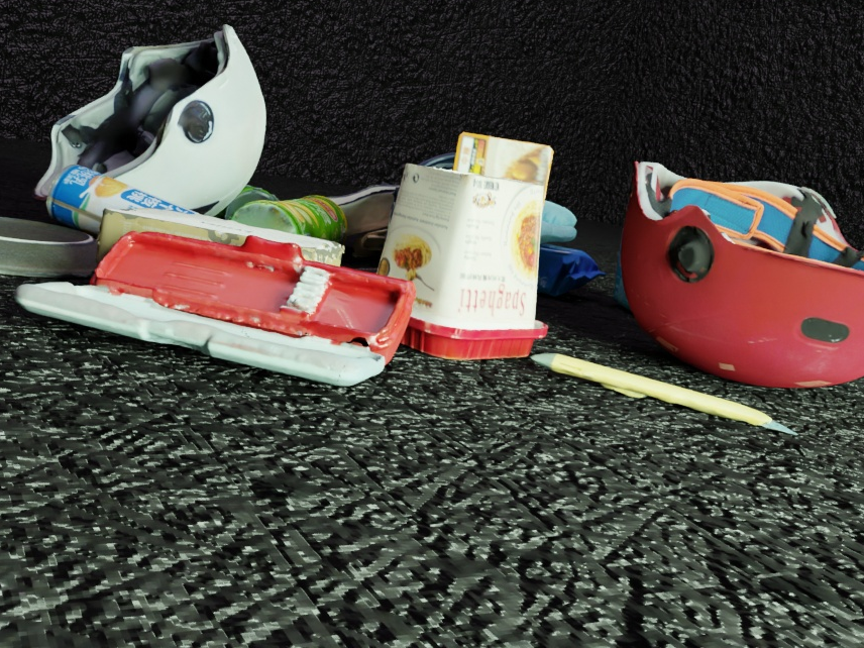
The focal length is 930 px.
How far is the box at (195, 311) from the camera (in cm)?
55.1
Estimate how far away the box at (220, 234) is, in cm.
67.9
